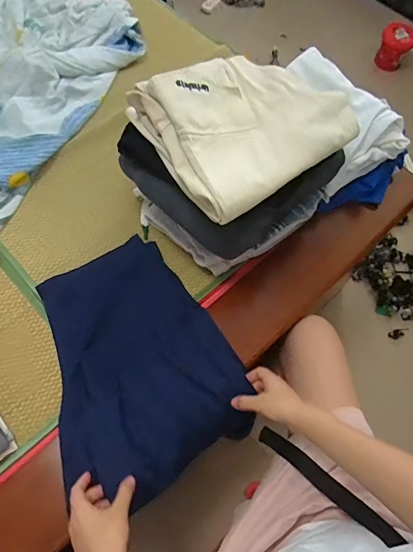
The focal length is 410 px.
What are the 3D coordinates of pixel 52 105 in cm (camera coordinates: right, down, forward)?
(-32.5, -35.9, 87.7)

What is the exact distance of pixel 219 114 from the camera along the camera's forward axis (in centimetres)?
60.5

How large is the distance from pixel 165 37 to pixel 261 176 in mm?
665

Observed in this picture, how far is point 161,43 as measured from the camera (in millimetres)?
1015

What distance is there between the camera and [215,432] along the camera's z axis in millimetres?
610

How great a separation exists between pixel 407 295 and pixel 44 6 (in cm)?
124.4

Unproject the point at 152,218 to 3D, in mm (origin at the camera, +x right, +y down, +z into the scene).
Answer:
(-102, -108, 787)

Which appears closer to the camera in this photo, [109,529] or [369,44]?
[109,529]

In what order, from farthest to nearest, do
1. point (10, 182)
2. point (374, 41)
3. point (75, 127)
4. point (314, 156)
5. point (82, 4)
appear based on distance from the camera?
point (374, 41)
point (82, 4)
point (75, 127)
point (10, 182)
point (314, 156)

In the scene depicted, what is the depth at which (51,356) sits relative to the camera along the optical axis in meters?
0.689

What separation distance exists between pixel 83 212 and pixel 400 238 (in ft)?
3.220

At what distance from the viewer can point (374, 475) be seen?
445mm

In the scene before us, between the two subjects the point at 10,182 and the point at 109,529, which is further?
the point at 10,182

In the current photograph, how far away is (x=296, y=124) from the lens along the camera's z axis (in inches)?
24.32

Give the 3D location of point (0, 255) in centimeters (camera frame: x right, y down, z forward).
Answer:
(-37.6, -3.8, 75.6)

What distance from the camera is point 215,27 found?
1.741 meters

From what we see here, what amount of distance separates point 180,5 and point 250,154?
2.063 m

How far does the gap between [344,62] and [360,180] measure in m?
1.275

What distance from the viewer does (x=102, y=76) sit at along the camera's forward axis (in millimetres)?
946

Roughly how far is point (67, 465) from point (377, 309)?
0.967 meters

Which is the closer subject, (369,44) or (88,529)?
(88,529)

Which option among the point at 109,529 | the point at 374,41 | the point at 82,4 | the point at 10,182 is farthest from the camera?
the point at 374,41

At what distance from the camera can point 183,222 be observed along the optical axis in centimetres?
67.1
